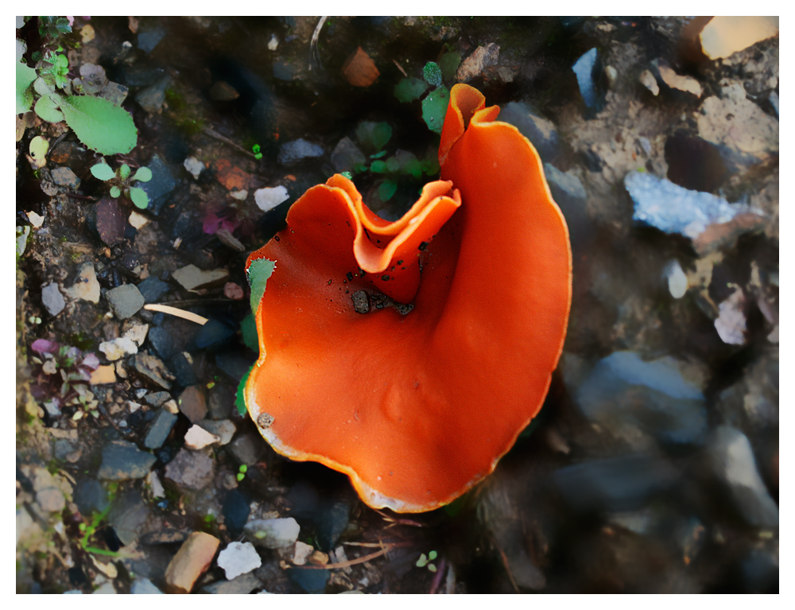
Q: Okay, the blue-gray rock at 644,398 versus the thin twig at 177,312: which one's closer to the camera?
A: blue-gray rock
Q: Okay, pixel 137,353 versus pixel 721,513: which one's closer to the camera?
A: pixel 721,513
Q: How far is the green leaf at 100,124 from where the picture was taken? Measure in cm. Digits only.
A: 10.7
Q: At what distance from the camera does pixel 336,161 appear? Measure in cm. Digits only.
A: 11.3
